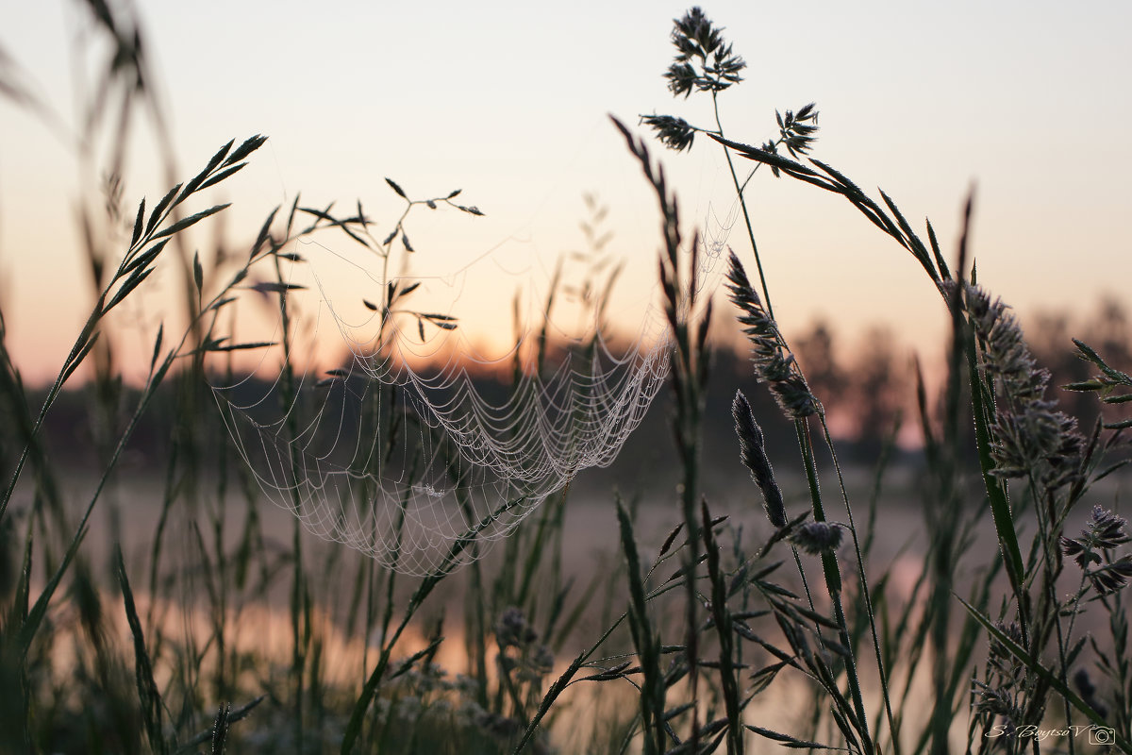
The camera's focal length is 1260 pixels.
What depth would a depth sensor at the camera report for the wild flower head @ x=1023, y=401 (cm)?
Around 50 centimetres.
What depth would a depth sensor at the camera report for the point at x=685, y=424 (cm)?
Around 45 centimetres.
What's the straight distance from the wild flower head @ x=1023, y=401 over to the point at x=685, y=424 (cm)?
Around 15 centimetres.
